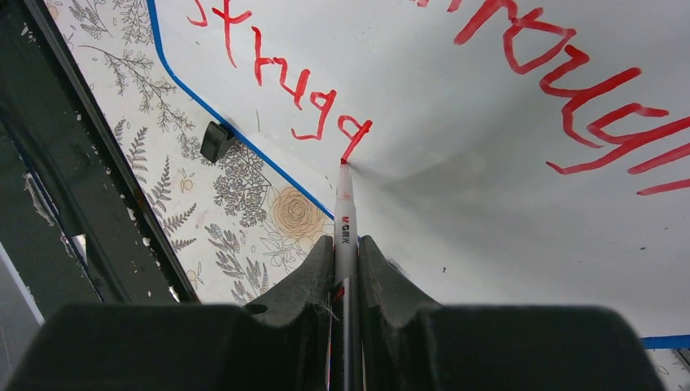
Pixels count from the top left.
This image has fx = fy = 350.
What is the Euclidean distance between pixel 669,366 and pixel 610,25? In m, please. 0.270 m.
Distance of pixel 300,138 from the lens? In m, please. 0.199 m.
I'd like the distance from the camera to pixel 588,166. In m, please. 0.113 m.
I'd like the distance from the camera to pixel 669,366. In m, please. 0.240 m.
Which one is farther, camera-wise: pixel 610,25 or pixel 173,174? Pixel 173,174.
